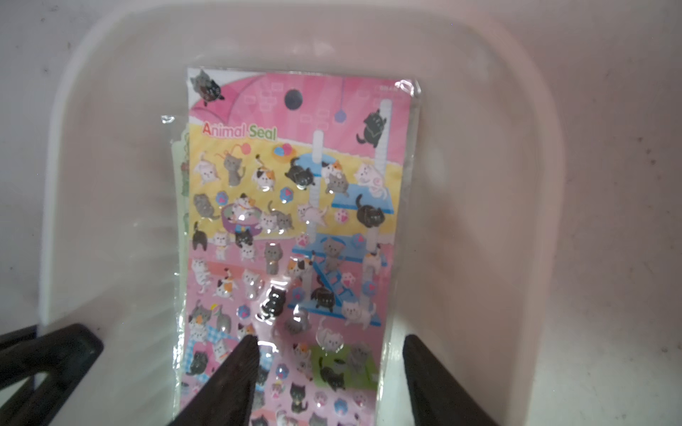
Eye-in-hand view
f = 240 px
Depth reading at the top sheet at [295, 206]?

It's roughly 110 millimeters from the lens.

Lateral shift needed to align the end effector with the top sheet at [295, 206]?

It's 18 millimeters left.

I'd like to know the vertical offset, gripper frame, from my fingers' line to the top sheet at [295, 206].

Roughly 41 millimeters up.

